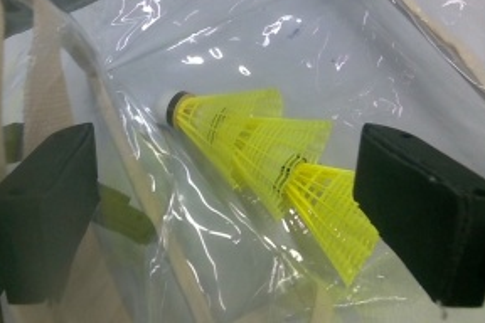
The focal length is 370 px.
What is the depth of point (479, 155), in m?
0.235
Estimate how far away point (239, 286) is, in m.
0.215
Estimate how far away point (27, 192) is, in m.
0.068
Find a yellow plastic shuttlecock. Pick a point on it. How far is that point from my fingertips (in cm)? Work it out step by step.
Where the fingertips would meet: pixel (222, 141), depth ~ 11.2 cm
Yellow plastic shuttlecock: pixel (255, 145), depth ~ 21.4 cm
Forward = object depth - fingertip depth = 21.4 - 11.2 = 10.2 cm
Right of the fingertips ~ 2.7 cm
Down from the fingertips ~ 0.8 cm
Total distance = sqrt(forward**2 + right**2 + down**2) = sqrt(10.2**2 + 2.7**2 + 0.8**2) = 10.6 cm
